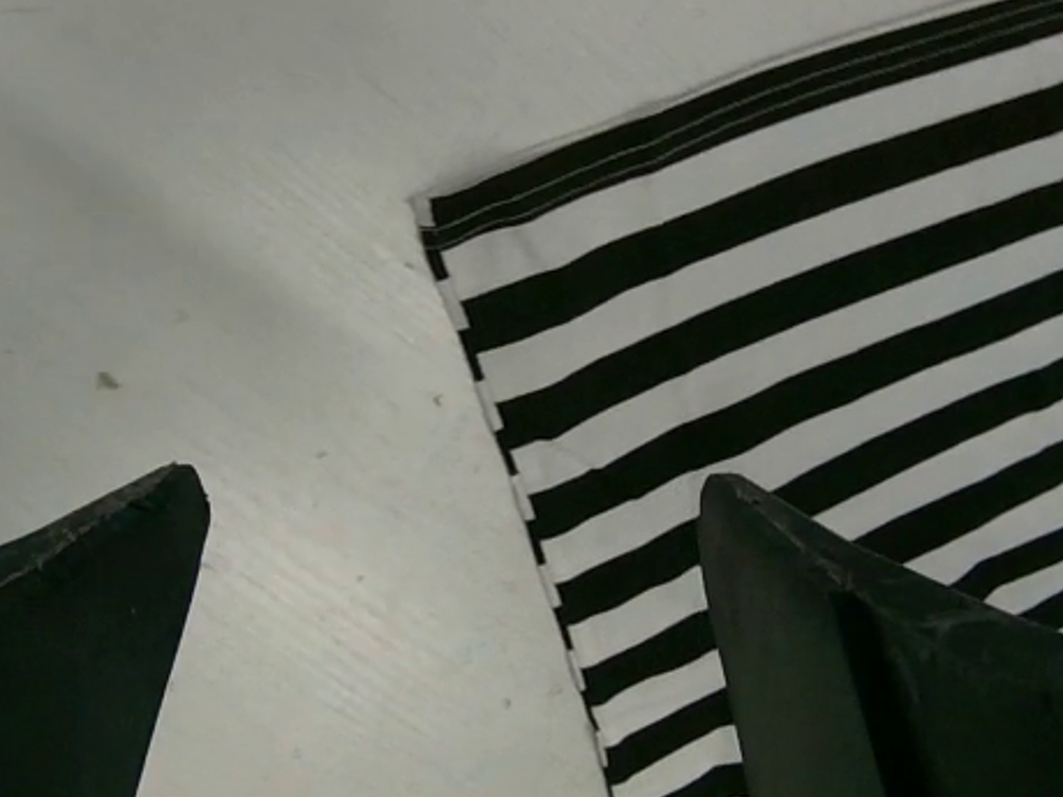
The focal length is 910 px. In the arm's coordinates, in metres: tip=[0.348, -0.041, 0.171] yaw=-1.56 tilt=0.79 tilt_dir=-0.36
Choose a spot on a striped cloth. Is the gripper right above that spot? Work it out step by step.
Striped cloth: pixel (904, 278)
Spot straight below the gripper: (301, 365)
Offset right in the image ≈ 0.240 m
Offset up in the image ≈ 0.025 m
Image right, in the arm's axes = (cos(yaw), sin(yaw)) = (cos(-1.56), sin(-1.56)) = (0.011, -1.000)
Image up, in the arm's axes = (-sin(yaw), cos(yaw)) = (1.000, 0.011)
Move = offset right × image right + offset up × image up = 0.240 × (0.011, -1.000) + 0.025 × (1.000, 0.011) = (0.028, -0.240) m
Target = tip + move = (0.348, -0.041) + (0.028, -0.240) = (0.376, -0.281) m
Distance to move = √(0.028² + (-0.240)²) = 0.242 m
Lined up (within 0.02 m)? 0.242 ≥ 0.02, so no
